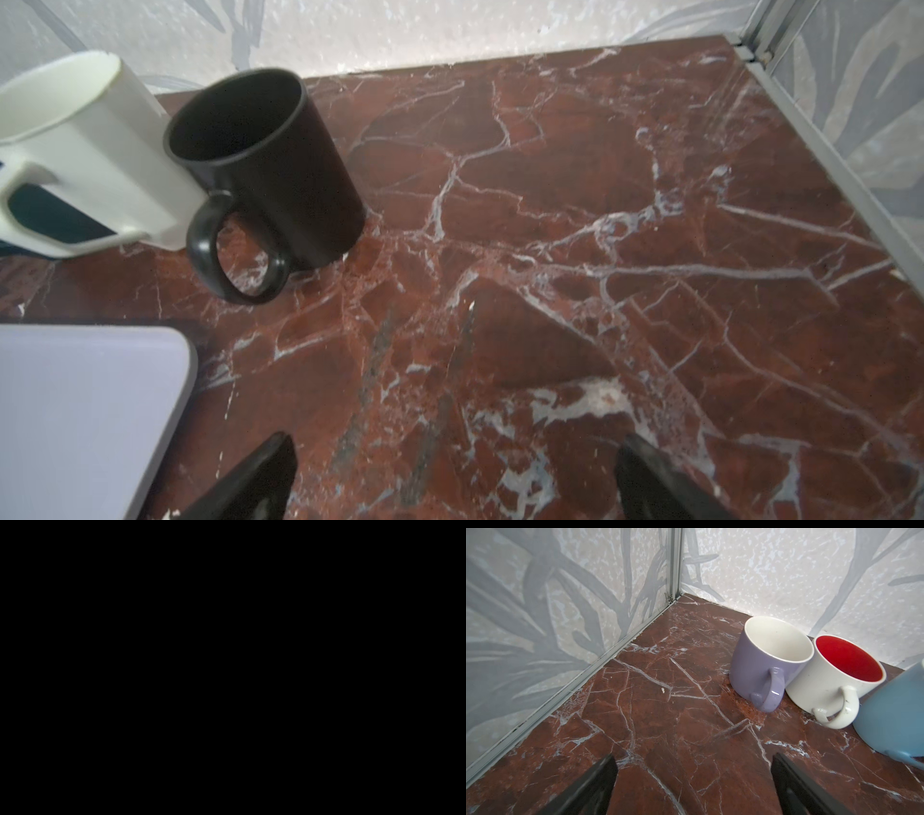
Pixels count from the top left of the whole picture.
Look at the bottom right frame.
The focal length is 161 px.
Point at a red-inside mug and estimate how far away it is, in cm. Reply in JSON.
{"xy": [832, 677], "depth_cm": 18.9}
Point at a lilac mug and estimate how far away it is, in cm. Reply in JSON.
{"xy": [763, 662], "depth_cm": 18.2}
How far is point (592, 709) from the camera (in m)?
0.198
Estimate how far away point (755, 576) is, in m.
0.389
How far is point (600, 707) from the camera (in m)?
0.200
